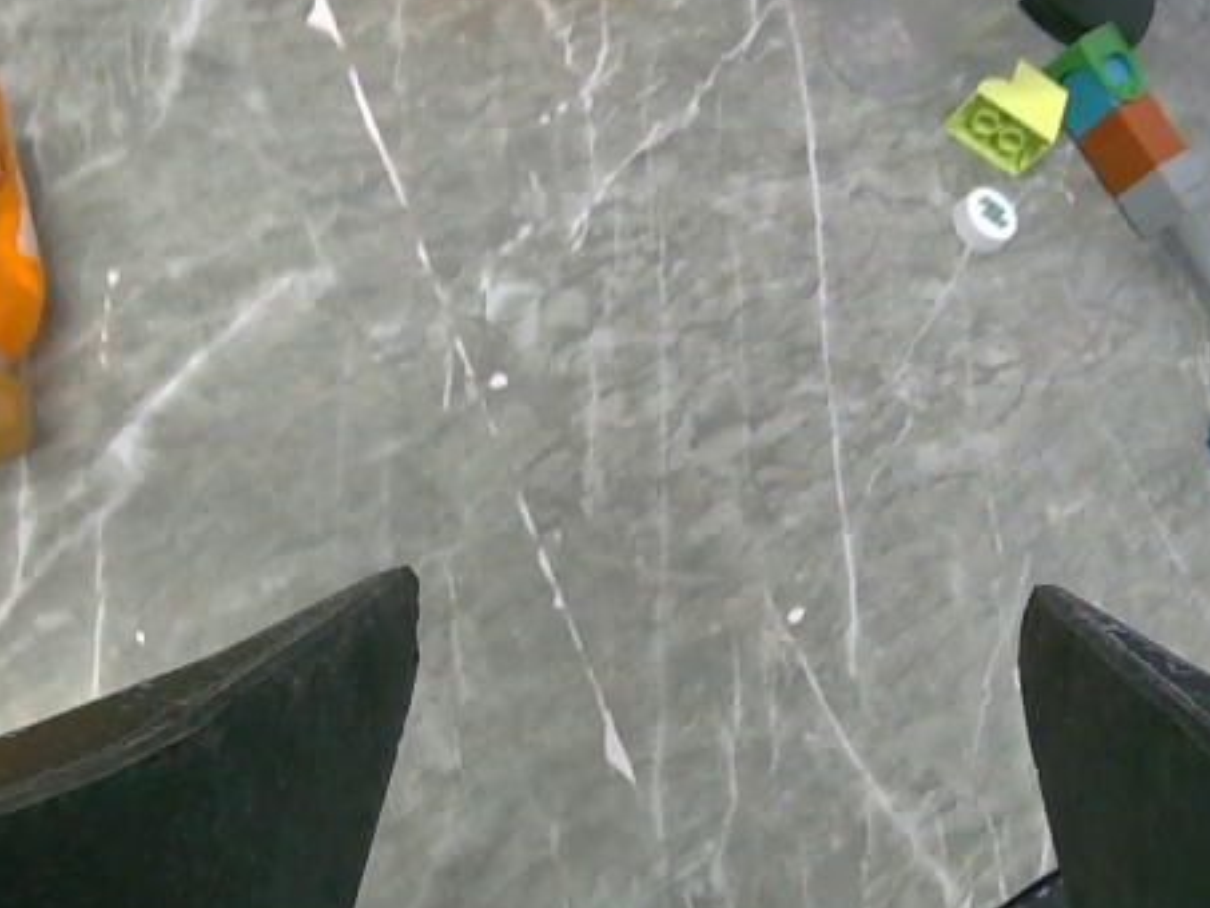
1. If you faced the camera, which of your ears, right or left, would be nearer to the yellow-green block at <1011, 121>?
Left
2. If the white bottle cap at <986, 217> is the target, which direction of camera turn would correct the aim, left or right?
Right
